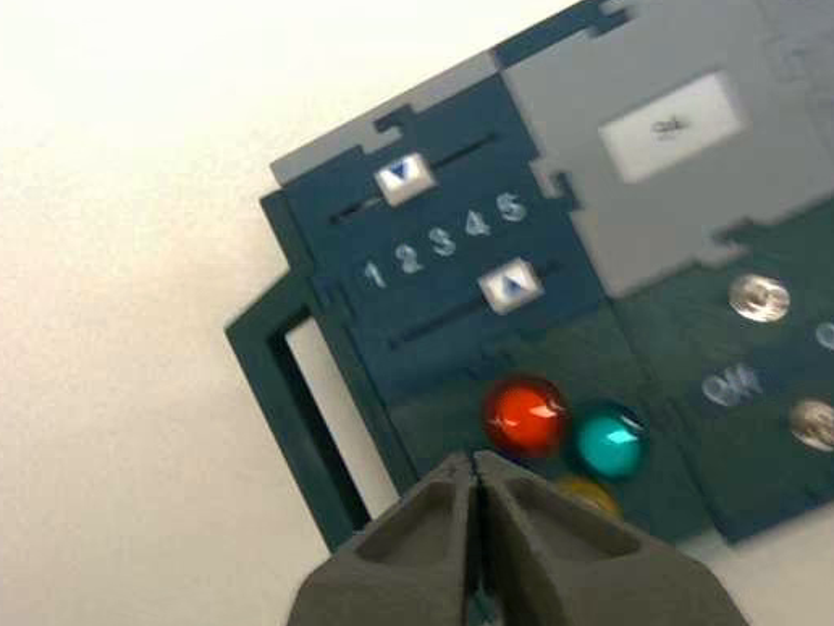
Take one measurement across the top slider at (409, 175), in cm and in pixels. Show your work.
Actual span ~ 2.0 cm
Edge pixels: (380, 190), (427, 167)
Apparent span = sqrt((427 - 380)**2 + (190 - 167)**2) = 52 px
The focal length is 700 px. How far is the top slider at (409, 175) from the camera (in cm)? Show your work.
Distance from the camera = focal length * actual span / apparent span = 700 * 2.0 / 52 = 26.9 cm
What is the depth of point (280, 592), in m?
0.384
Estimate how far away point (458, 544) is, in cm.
9.4
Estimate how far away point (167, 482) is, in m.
0.387
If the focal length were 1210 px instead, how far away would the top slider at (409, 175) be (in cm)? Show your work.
Distance from the camera = focal length * actual span / apparent span = 1210 * 2.0 / 52 = 46.5 cm
